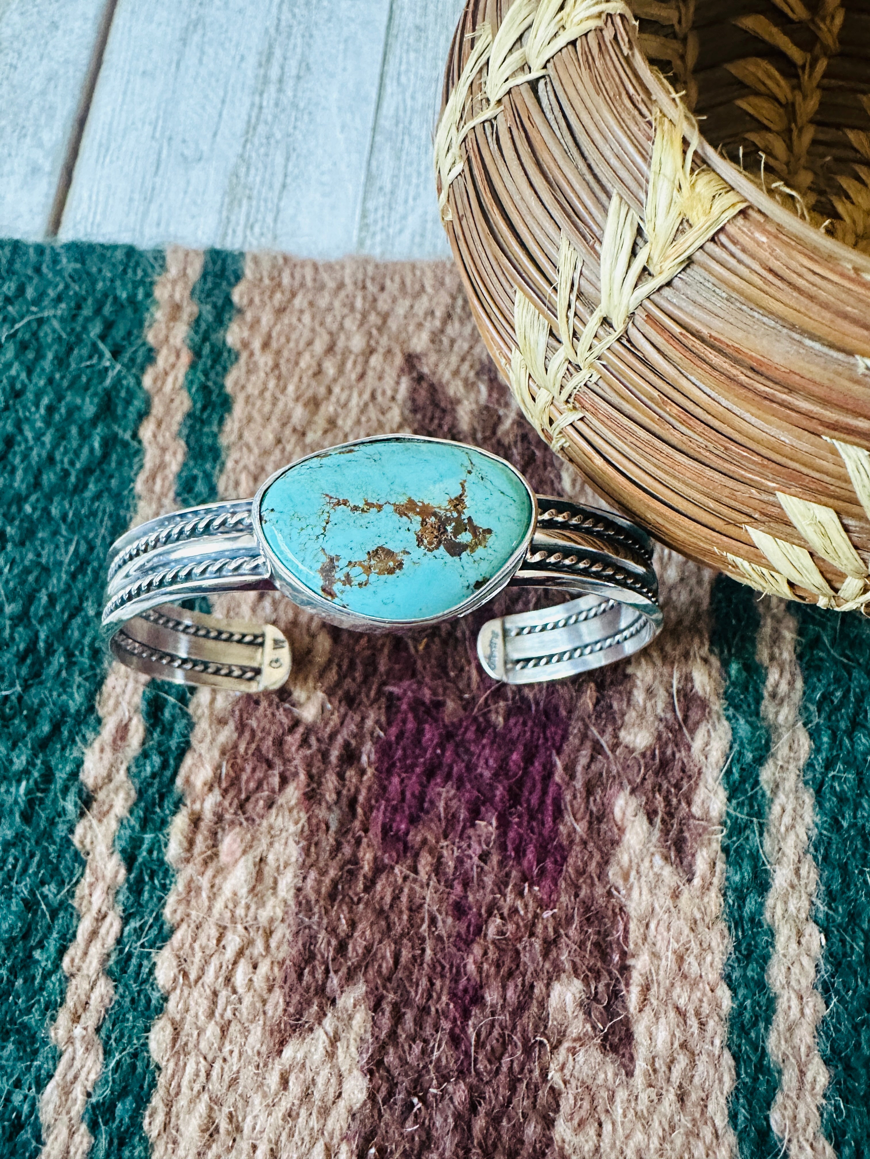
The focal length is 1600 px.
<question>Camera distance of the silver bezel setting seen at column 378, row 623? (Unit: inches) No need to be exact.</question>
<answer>7 in.</answer>
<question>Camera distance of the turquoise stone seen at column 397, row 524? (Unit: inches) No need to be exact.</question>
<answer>7 in.</answer>
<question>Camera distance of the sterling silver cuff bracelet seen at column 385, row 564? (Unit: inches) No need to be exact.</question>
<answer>7 in.</answer>
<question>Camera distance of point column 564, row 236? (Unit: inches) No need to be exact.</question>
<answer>6 in.</answer>
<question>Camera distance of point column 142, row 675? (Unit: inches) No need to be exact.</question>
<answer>8 in.</answer>
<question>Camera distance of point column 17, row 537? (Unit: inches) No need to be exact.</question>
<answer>8 in.</answer>
